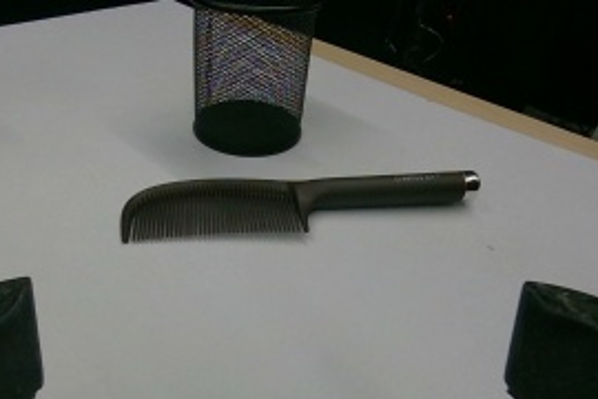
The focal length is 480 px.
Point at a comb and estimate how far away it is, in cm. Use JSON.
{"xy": [229, 207], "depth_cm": 28.5}
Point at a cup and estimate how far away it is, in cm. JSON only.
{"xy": [251, 76], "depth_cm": 30.5}
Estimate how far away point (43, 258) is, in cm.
25.7
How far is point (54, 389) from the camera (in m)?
0.197
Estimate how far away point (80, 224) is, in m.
0.279
